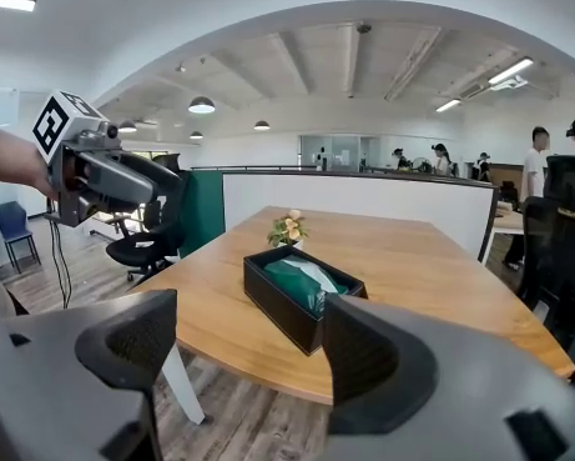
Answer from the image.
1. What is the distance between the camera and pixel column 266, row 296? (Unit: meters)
around 0.361 m
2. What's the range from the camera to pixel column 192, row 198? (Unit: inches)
around 57.2 in
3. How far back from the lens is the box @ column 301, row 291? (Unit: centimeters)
around 33.3 cm
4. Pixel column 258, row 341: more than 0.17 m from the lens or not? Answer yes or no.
yes
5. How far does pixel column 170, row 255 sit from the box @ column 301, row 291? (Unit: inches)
around 51.9 in
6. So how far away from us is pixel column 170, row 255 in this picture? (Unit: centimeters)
around 128.2 cm
